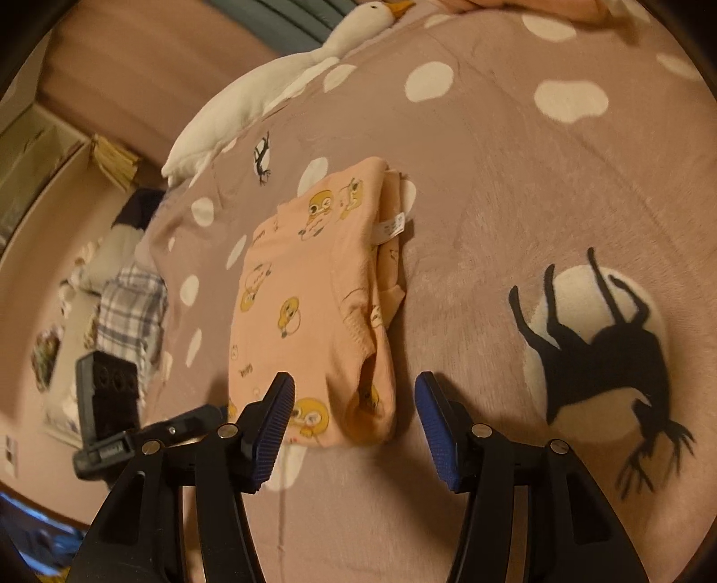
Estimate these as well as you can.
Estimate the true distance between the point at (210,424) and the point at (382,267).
16.6 centimeters.
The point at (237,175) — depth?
45.1 centimeters.
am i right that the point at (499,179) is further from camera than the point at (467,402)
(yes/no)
Yes.
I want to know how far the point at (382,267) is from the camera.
15.3 centimeters.
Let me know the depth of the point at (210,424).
17.2 centimeters.
